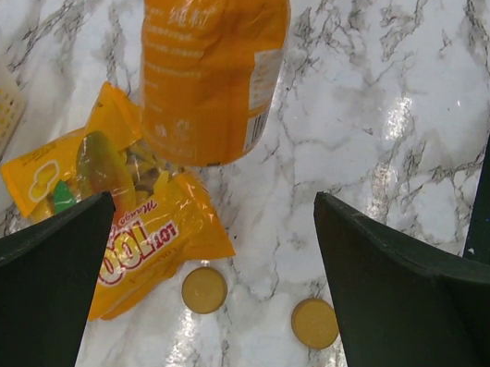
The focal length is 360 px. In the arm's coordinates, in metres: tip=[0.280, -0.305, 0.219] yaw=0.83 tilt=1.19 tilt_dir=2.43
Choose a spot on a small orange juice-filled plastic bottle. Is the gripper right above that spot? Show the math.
Small orange juice-filled plastic bottle: pixel (217, 12)
Where the gripper would land: (239, 242)
Error right in the image ≈ 0.008 m (as if seen from straight overhead; perspective puts the point's pixel left of the landing spot)
Error up in the image ≈ 0.051 m
Image right, in the arm's axes = (cos(yaw), sin(yaw)) = (cos(0.83), sin(0.83)) = (0.675, 0.738)
Image up, in the arm's axes = (-sin(yaw), cos(yaw)) = (-0.738, 0.675)
Move = error right × image right + error up × image up = 0.008 × (0.675, 0.738) + 0.051 × (-0.738, 0.675) = (-0.032, 0.040) m
New position = tip + move = (0.280, -0.305) + (-0.032, 0.040) = (0.248, -0.265) m
Distance to move = √((-0.032)² + 0.040²) = 0.051 m
Lined up (within 0.02 m)? 0.051 ≥ 0.02, so no
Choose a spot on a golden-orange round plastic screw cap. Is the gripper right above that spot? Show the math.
Golden-orange round plastic screw cap: pixel (313, 323)
Where the gripper would land: (239, 242)
Error right in the image ≈ 0.063 m
Error up in the image ≈ -0.069 m
Image right, in the arm's axes = (cos(yaw), sin(yaw)) = (cos(0.83), sin(0.83)) = (0.675, 0.738)
Image up, in the arm's axes = (-sin(yaw), cos(yaw)) = (-0.738, 0.675)
Move = error right × image right + error up × image up = 0.063 × (0.675, 0.738) + (-0.069) × (-0.738, 0.675) = (0.093, 0.000) m
New position = tip + move = (0.280, -0.305) + (0.093, 0.000) = (0.373, -0.305) m
Distance to move = √(0.093² + 0.000²) = 0.093 m
Lined up (within 0.02 m)? 0.093 ≥ 0.02, so no
